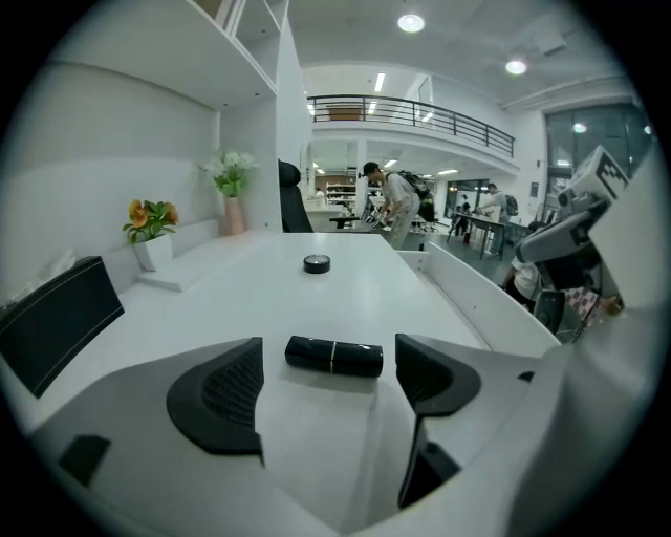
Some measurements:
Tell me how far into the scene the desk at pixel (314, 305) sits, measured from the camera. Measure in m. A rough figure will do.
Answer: 0.19 m
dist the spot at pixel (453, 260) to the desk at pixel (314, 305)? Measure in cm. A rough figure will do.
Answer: 43 cm
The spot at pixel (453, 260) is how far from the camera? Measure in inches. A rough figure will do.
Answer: 16 in
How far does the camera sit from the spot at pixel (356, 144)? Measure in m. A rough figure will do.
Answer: 3.46 m
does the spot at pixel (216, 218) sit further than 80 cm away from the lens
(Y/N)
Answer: N
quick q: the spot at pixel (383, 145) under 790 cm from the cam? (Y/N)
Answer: Y
